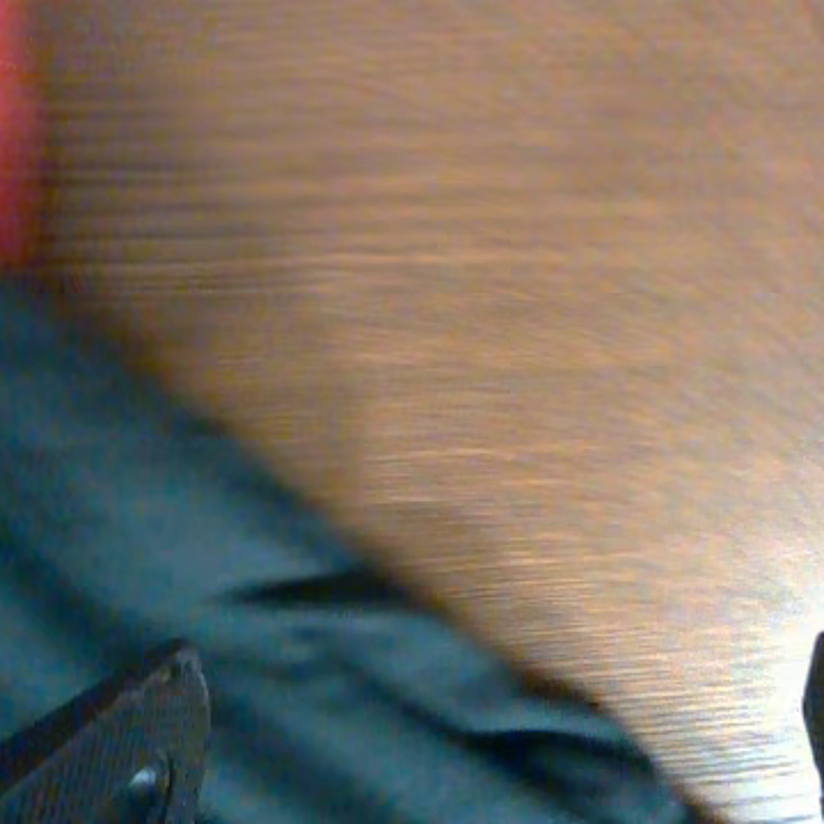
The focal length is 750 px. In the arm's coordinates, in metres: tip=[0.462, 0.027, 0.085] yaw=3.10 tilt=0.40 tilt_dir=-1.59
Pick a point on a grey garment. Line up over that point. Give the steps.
Grey garment: at (35, 527)
Going straight down, the gripper lands at: (513, 523)
Offset right in the picture: about -0.103 m
Offset up in the picture: about 0.005 m
Picture right, in the arm's axes = (cos(yaw), sin(yaw)) = (cos(3.10), sin(3.10)) = (-0.999, 0.042)
Picture up, in the arm's axes = (-sin(yaw), cos(yaw)) = (-0.042, -0.999)
Move = offset right * picture right + offset up * picture up = -0.103 * (-0.999, 0.042) + 0.005 * (-0.042, -0.999) = (0.103, -0.009) m
Target = tip + move = (0.462, 0.027) + (0.103, -0.009) = (0.565, 0.018) m
Length of the move = sqrt(0.103^2 + (-0.009)^2) = 0.103 m
Lined up already (within 0.02 m)? 0.103 >= 0.02, so no
